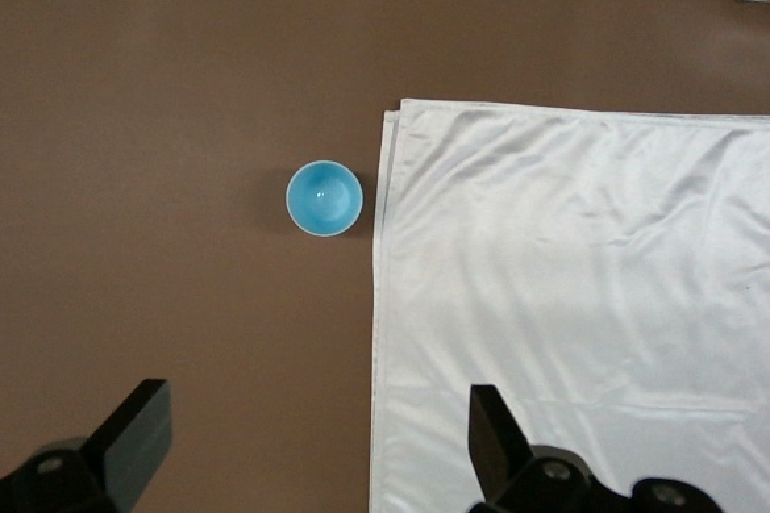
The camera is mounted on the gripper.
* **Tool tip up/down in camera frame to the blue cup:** Up.
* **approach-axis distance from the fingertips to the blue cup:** 17.0 inches.
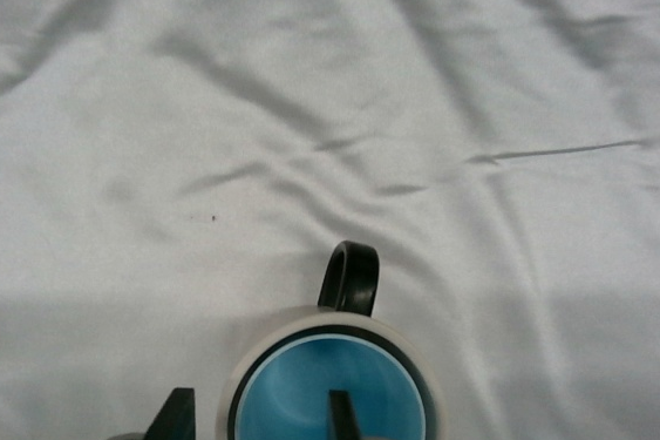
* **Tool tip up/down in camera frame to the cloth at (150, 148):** Up.
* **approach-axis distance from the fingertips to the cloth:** 4.3 inches.
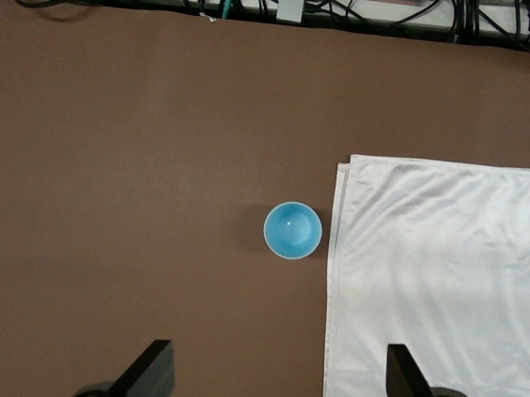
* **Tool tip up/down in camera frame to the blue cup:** Up.
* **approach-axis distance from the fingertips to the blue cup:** 15.6 inches.
